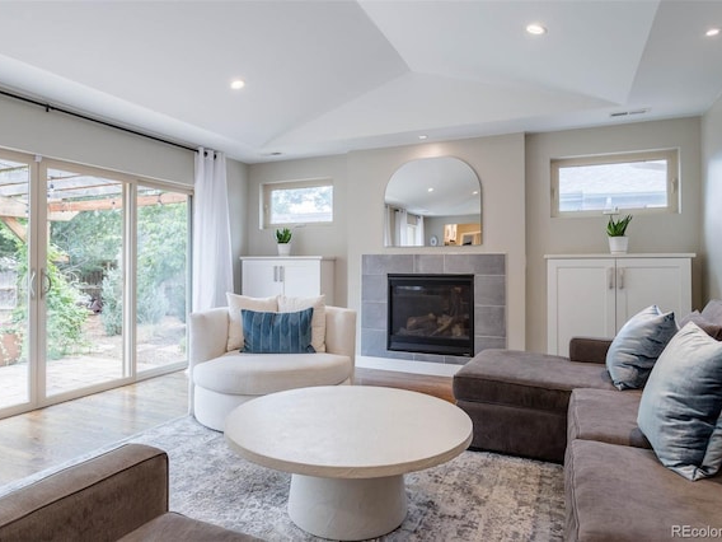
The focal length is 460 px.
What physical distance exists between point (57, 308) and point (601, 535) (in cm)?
403

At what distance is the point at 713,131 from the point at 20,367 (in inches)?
224

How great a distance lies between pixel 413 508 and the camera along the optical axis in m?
2.06

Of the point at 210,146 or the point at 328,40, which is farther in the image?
the point at 210,146

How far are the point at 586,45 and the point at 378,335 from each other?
323 centimetres

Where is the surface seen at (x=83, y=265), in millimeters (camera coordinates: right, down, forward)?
(-2420, -49, 3901)

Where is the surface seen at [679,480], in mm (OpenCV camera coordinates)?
(974, 641, 1430)

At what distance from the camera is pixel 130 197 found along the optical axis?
4304 millimetres

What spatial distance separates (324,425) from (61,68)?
2.85 meters

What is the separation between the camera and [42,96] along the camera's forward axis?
11.0 ft

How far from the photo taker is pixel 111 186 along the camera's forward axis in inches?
164

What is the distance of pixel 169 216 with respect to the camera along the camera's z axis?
4802 mm

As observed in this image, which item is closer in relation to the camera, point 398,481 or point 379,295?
point 398,481

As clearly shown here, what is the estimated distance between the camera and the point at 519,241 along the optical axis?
14.6 ft

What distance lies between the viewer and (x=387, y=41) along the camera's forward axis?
11.6ft

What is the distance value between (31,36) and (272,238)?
3419 mm

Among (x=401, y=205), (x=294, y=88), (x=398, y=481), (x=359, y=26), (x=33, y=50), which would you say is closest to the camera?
(x=398, y=481)

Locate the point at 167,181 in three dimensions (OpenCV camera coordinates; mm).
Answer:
(-2000, -923, 4643)

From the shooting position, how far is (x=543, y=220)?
4.54m

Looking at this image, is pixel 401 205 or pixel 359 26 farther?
pixel 401 205

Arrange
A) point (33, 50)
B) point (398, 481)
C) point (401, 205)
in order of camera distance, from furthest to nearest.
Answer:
point (401, 205), point (33, 50), point (398, 481)

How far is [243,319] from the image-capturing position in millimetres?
3477

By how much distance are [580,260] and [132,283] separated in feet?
13.6
